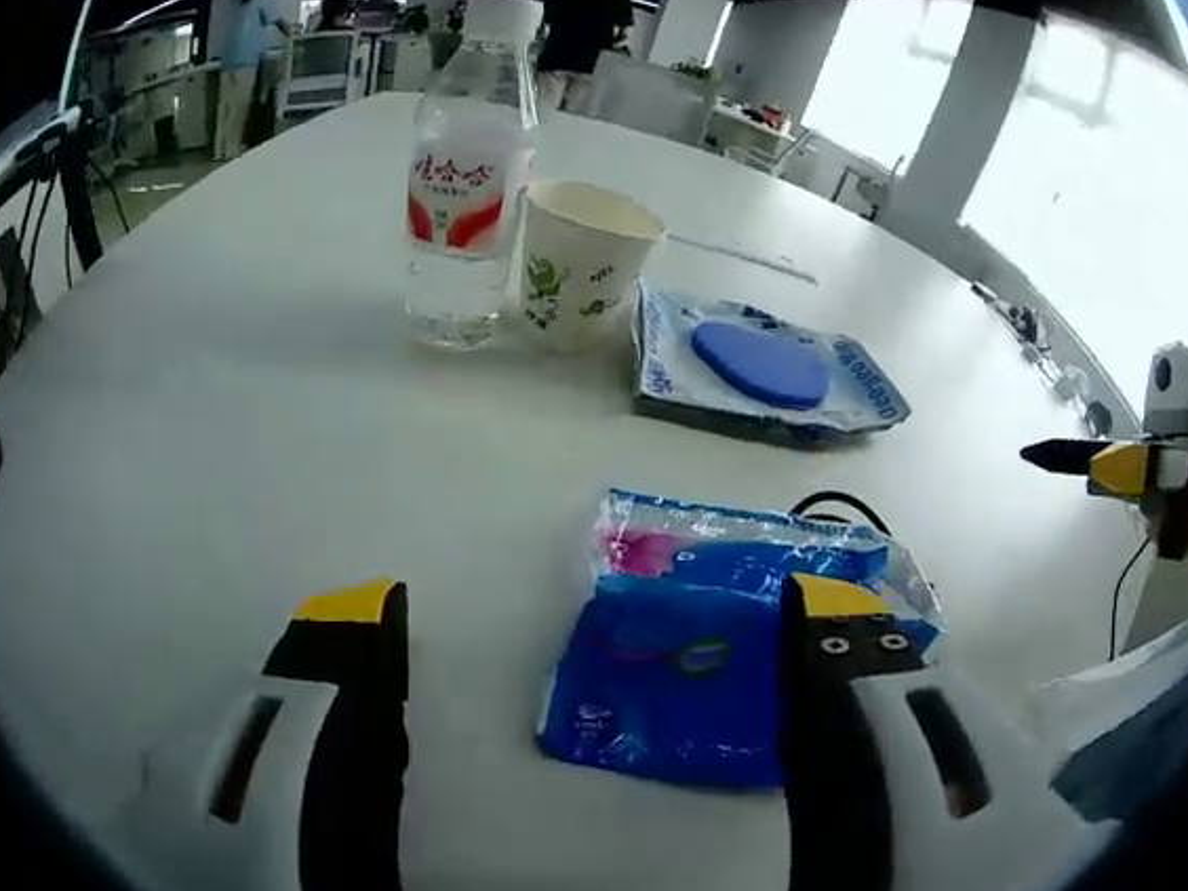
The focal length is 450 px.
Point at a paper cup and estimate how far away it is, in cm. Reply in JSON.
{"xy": [590, 236], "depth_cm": 19.5}
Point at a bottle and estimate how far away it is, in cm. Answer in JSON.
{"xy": [479, 110], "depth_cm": 14.9}
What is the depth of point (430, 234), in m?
0.18
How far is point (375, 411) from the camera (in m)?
0.19
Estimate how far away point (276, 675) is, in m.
0.06
